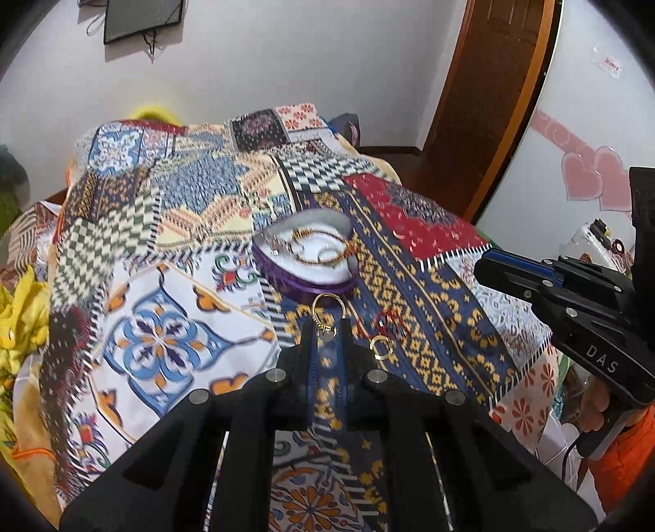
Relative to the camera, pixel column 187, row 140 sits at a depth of 43.8cm.
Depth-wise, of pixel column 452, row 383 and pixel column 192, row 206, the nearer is pixel column 452, row 383.
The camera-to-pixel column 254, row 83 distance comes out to 103.9cm.
